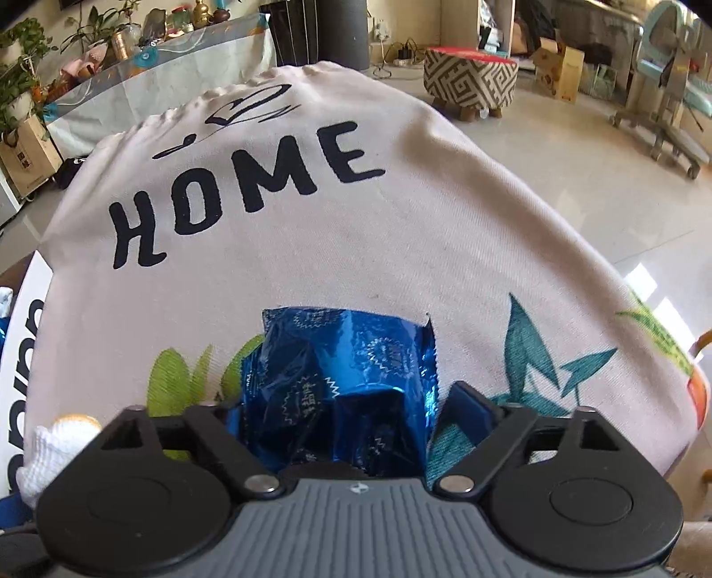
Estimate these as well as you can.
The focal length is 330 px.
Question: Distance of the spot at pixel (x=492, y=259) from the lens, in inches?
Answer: Roughly 8.3 in from the viewpoint.

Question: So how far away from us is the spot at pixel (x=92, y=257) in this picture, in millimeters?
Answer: Maybe 246 mm.

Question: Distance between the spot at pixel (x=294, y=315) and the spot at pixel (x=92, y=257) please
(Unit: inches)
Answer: 10.8 in or so.

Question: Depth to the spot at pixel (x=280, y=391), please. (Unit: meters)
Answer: The depth is 0.102 m.

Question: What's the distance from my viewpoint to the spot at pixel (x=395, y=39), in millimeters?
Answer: 1454 mm from the camera.

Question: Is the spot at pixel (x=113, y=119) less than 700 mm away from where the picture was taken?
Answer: no

